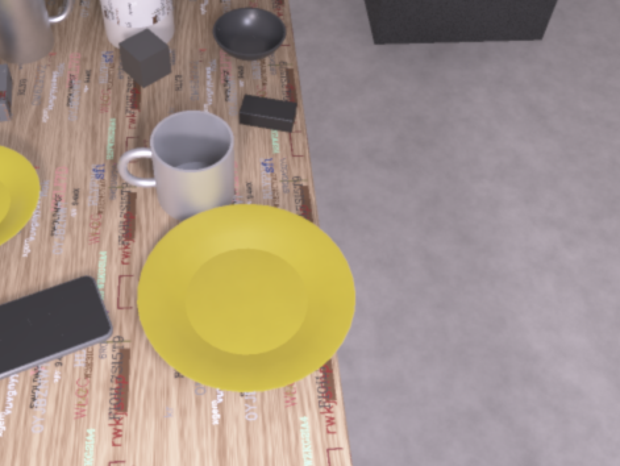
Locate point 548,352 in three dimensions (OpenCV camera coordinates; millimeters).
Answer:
(537, 269, 1799)

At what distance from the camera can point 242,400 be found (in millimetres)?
705

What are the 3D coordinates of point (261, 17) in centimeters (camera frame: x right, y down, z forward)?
(-6.3, -27.7, 98.7)

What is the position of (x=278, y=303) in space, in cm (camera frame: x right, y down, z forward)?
(-3.1, 6.9, 76.2)

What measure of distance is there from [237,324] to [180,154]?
0.211m

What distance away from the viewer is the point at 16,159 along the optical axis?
82.8 centimetres

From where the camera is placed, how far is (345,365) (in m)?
1.741

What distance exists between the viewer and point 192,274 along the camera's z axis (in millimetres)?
773

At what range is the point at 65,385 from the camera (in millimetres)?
700

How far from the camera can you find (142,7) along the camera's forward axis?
0.908 metres

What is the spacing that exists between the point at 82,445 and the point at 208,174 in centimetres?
27.5

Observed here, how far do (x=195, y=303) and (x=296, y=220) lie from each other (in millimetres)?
136

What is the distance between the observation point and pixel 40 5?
2.945ft

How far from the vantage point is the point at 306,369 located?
70.7 centimetres

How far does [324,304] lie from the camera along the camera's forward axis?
757mm
